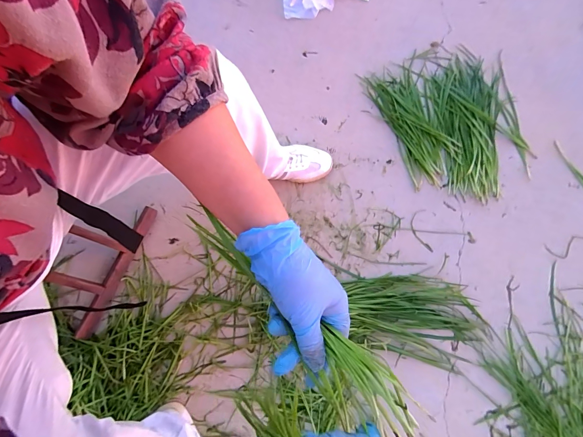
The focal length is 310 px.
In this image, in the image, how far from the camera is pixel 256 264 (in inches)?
10.37

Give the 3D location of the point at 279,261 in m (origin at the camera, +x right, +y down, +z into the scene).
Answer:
(-0.010, 0.034, 0.249)

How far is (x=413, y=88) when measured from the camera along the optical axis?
0.876 m

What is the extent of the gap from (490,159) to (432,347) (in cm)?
47.1

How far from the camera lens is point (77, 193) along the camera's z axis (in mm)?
394

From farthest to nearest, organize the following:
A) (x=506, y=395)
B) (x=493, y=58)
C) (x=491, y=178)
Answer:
(x=493, y=58), (x=491, y=178), (x=506, y=395)

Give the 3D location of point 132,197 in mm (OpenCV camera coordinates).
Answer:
(-413, -55, 818)

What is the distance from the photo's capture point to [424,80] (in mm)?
882

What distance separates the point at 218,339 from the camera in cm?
69.1

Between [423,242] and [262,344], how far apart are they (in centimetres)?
43.9

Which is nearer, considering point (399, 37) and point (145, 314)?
point (145, 314)

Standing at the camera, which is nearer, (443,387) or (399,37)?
(443,387)

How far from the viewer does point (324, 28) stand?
0.981 m

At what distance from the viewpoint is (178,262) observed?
74.6cm

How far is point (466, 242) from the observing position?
0.738 m

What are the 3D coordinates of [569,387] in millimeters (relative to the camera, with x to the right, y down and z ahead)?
(574, 349, 649)

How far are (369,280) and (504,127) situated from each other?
52.8cm

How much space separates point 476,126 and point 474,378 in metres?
0.591

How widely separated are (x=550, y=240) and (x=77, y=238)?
1.127 metres

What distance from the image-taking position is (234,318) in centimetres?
70.4

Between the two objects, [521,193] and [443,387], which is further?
[521,193]

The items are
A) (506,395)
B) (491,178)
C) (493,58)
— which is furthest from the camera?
(493,58)

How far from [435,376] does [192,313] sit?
1.784 feet
